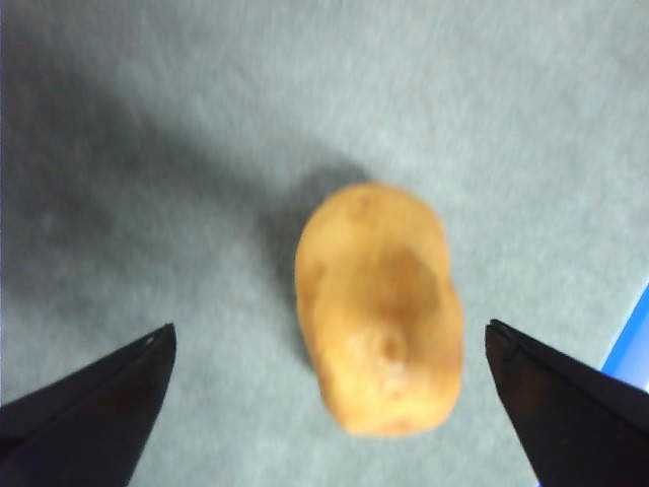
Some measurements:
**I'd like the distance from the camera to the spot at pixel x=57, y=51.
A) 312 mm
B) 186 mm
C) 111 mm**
B) 186 mm

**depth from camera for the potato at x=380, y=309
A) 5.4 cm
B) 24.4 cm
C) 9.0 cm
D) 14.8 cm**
D) 14.8 cm

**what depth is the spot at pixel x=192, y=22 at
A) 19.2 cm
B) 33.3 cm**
A) 19.2 cm

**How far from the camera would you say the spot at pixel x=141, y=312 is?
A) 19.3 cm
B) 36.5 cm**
A) 19.3 cm

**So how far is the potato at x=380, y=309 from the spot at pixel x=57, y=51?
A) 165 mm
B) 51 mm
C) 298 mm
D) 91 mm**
A) 165 mm

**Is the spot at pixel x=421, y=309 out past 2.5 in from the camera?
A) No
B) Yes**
B) Yes

